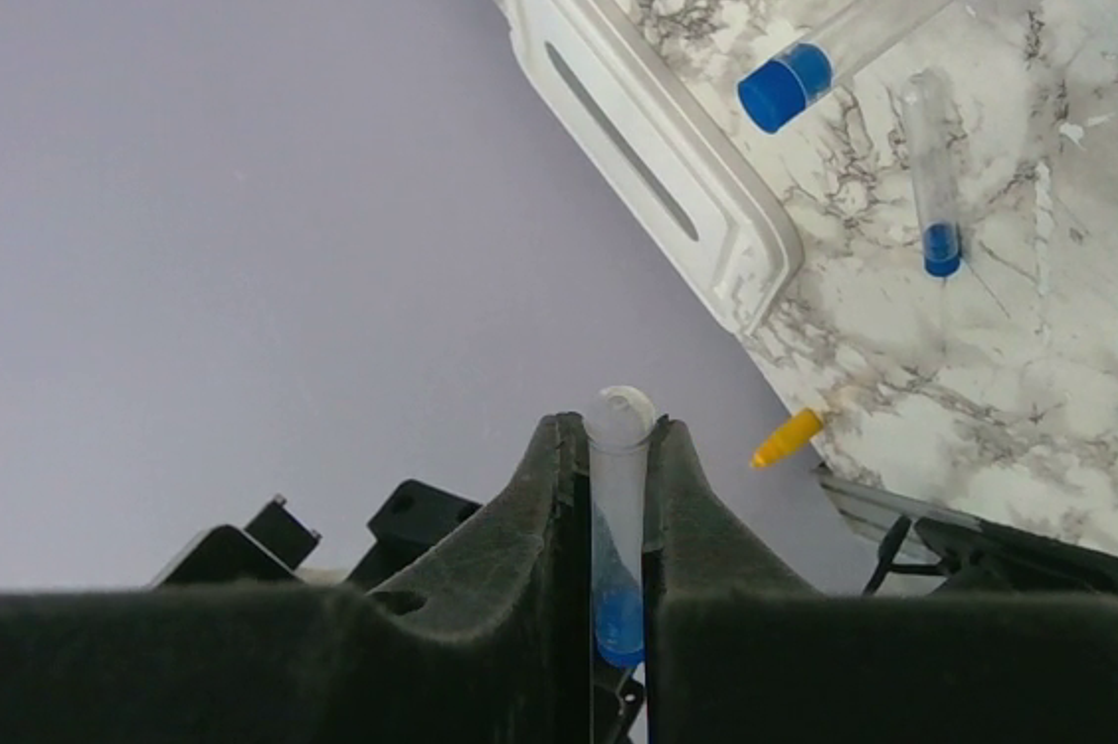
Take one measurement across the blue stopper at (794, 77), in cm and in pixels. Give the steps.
Physical span ~ 1.9 cm
Edge pixels: (748, 114), (824, 55)
Span in pixels = sqrt((824 - 748)**2 + (114 - 55)**2) = 96 px
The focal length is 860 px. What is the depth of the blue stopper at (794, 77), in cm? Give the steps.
Distance from the camera = focal length * physical span / span in pixels = 860 * 1.9 / 96 = 17.0 cm
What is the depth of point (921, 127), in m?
0.282
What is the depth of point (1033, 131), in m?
0.246
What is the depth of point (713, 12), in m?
0.374
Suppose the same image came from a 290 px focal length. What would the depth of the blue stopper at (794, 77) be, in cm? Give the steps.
Distance from the camera = focal length * physical span / span in pixels = 290 * 1.9 / 96 = 5.7 cm
